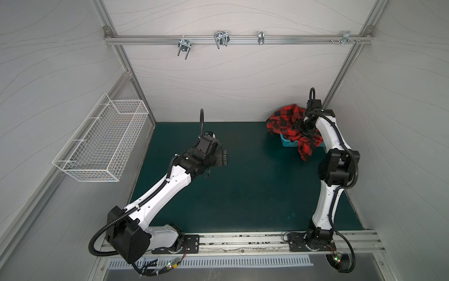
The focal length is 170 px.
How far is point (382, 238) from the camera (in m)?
0.774
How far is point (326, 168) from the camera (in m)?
0.593
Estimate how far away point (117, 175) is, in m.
0.597
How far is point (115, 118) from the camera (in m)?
0.806
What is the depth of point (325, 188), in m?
0.610
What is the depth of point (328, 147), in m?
0.606
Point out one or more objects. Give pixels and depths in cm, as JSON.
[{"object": "aluminium corner frame post", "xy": [108, 30], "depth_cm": 78.6}, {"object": "metal clip hook", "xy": [261, 40], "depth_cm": 80.3}, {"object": "white wire basket", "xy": [93, 150], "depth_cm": 67.5}, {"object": "metal bracket hook", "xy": [347, 37], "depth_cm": 78.7}]
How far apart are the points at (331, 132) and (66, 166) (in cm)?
92.1
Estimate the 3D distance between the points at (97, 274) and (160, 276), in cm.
25.8
